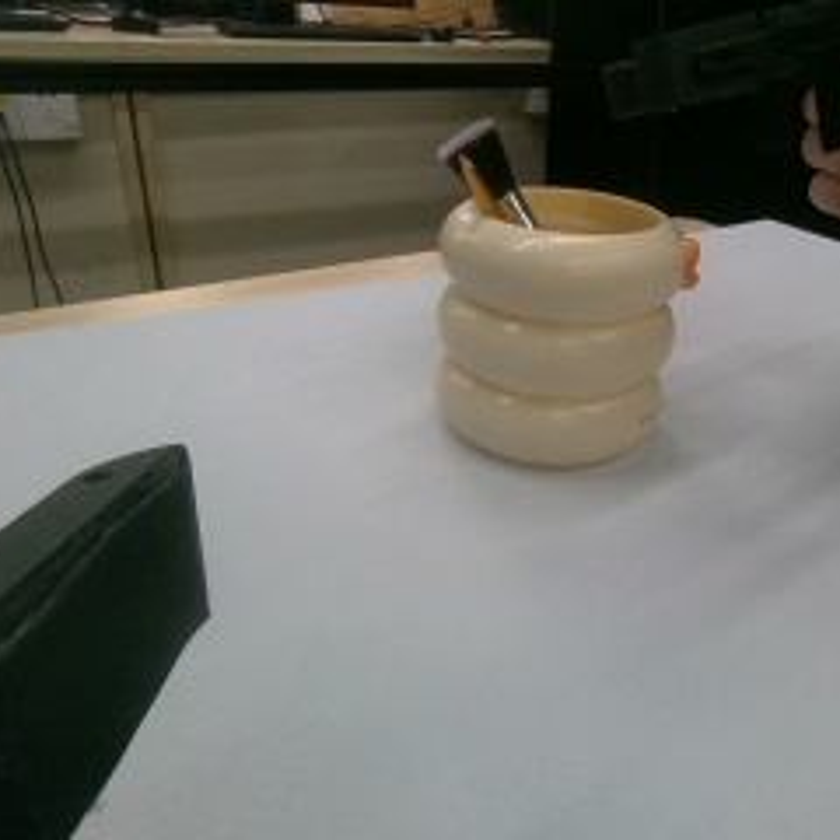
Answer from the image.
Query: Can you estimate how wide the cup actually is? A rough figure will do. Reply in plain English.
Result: The real width of the cup is roughly 10 centimeters.
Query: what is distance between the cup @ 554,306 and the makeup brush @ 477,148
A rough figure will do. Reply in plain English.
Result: The real-world distance between the cup @ 554,306 and the makeup brush @ 477,148 is approximately 7 centimeters.
